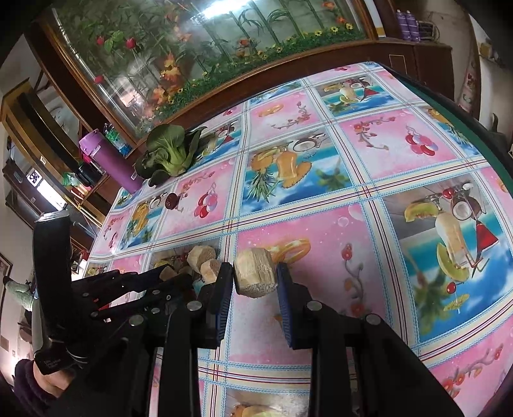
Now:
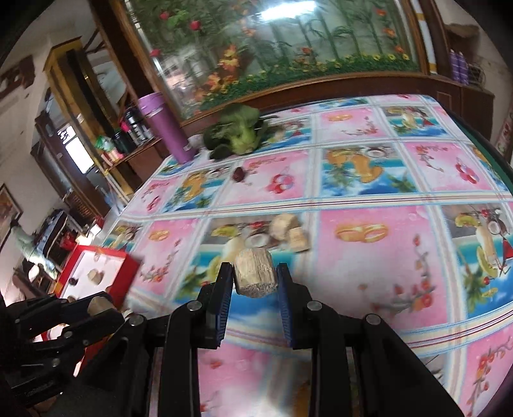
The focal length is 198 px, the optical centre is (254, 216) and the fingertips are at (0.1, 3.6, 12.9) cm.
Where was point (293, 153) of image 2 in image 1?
[220, 165]
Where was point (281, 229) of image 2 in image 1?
[194, 265]
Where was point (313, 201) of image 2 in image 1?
[232, 222]
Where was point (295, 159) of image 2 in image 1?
[222, 172]
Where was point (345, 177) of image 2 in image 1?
[267, 184]
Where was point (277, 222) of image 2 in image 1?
[190, 258]
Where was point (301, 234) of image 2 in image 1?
[210, 268]
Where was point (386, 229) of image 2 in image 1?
[309, 244]
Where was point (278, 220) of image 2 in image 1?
[190, 256]
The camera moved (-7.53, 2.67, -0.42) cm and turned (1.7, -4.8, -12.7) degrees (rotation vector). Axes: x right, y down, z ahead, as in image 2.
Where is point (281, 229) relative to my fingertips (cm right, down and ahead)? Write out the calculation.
Match in image 1: (194, 265)
Lens distortion: small
Corrected for the turn = (194, 265) rotated by (-1.7, 4.8, 12.7) degrees = (202, 258)
Parallax in x = 202 - 281 = -79 px
Pixels from centre = 202 - 254 = -52 px
Depth = (focal length * move right - pixels from centre * move ahead) / parallax = (198 * (-7.53) - (-52) * (-0.42)) / (-79) = (-1490.94 - 21.84) / (-79) = -1512.78 / (-79) = 19.1 cm
Right of the camera = (x - centre x) * depth / focal length = (281 - 254) * 19.1 / 198 = 2.6 cm
Down from the camera = (y - centre y) * depth / focal length = (229 - 216) * 19.1 / 198 = 1.3 cm
From the fingertips = (right, down, depth) - fingertips = (2.6, 1.3, 19.1) - (0.1, 3.6, 12.9) = (2.5, -2.3, 6.2) cm
Between the fingers? no
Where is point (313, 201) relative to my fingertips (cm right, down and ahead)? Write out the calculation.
Match in image 1: (232, 222)
Lens distortion: small
Corrected for the turn = (232, 222) rotated by (-1.7, 4.8, 12.7) degrees = (247, 225)
Parallax in x = 247 - 313 = -66 px
Pixels from centre = 247 - 254 = -7 px
Depth = (focal length * move right - pixels from centre * move ahead) / parallax = (198 * (-7.53) - (-7) * (-0.42)) / (-66) = (-1490.94 - 2.94) / (-66) = -1493.88 / (-66) = 22.6 cm
Right of the camera: about 7.0 cm
Down from the camera: about -1.8 cm
From the fingertips = (right, down, depth) - fingertips = (7.0, -1.8, 22.6) - (0.1, 3.6, 12.9) = (6.9, -5.4, 9.7) cm
Between the fingers? no
